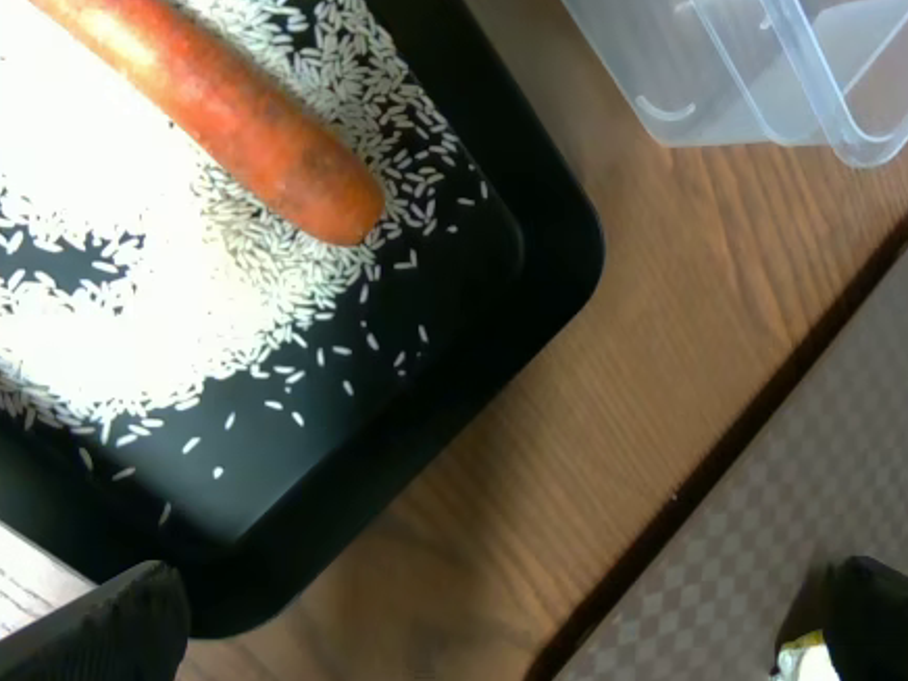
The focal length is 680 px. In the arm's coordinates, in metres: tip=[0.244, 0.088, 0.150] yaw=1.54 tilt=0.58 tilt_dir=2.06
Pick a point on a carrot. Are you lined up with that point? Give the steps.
Carrot: pixel (273, 146)
Going straight down, the gripper lands at: (277, 381)
Error right in the picture: about -0.003 m
Error up in the picture: about 0.074 m
Picture right, in the arm's axes = (cos(yaw), sin(yaw)) = (cos(1.54), sin(1.54)) = (0.031, 1.000)
Picture up, in the arm's axes = (-sin(yaw), cos(yaw)) = (-1.000, 0.031)
Move = error right * picture right + error up * picture up = -0.003 * (0.031, 1.000) + 0.074 * (-1.000, 0.031) = (-0.074, -0.001) m
Target = tip + move = (0.244, 0.088) + (-0.074, -0.001) = (0.170, 0.087) m
Distance to move = sqrt((-0.074)^2 + (-0.001)^2) = 0.074 m
Lined up (within 0.02 m)? 0.074 >= 0.02, so no
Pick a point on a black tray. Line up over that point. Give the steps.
Black tray: pixel (255, 540)
Going straight down, the gripper lands at: (277, 381)
Error right in the picture: about -0.011 m
Error up in the picture: about -0.053 m
Picture right, in the arm's axes = (cos(yaw), sin(yaw)) = (cos(1.54), sin(1.54)) = (0.031, 1.000)
Picture up, in the arm's axes = (-sin(yaw), cos(yaw)) = (-1.000, 0.031)
Move = error right * picture right + error up * picture up = -0.011 * (0.031, 1.000) + (-0.053) * (-1.000, 0.031) = (0.053, -0.013) m
Target = tip + move = (0.244, 0.088) + (0.053, -0.013) = (0.297, 0.075) m
Distance to move = sqrt(0.053^2 + (-0.013)^2) = 0.055 m
Lined up to begin with (within 0.02 m)? 0.055 >= 0.02, so no
